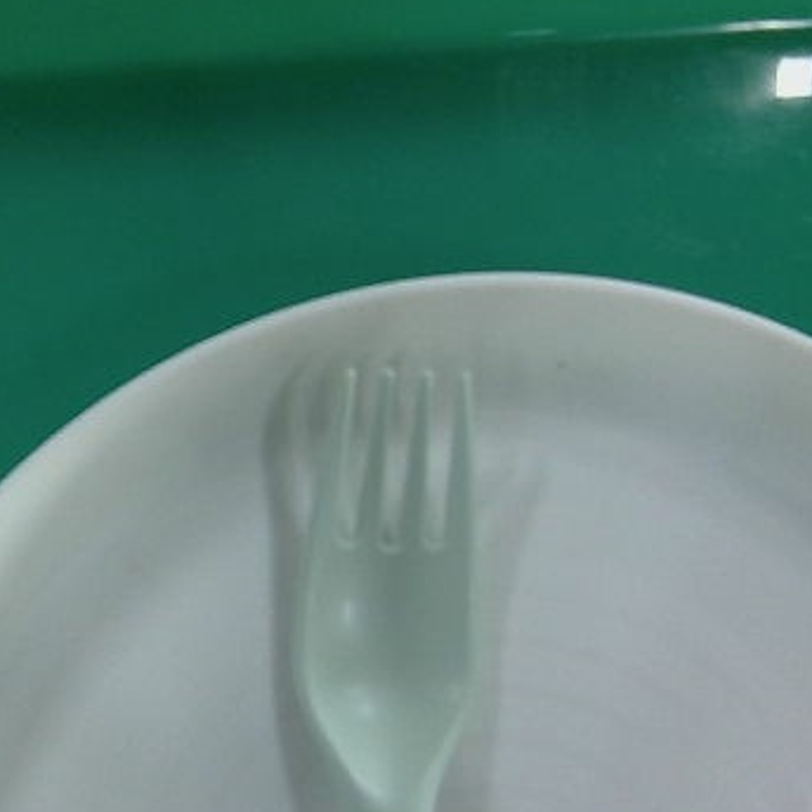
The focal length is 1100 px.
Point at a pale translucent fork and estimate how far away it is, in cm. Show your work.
Position in the image: (383, 657)
Edges: (300, 698), (468, 698)
Size in the image = 468 - 300 = 168 px
True size ~ 2.3 cm
Depth = focal length * true size / size in the image = 1100 * 2.3 / 168 = 15.1 cm
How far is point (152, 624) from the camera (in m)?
0.151
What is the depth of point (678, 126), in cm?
16.5
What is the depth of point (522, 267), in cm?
16.4
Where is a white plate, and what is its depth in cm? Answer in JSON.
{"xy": [747, 794], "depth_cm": 15.4}
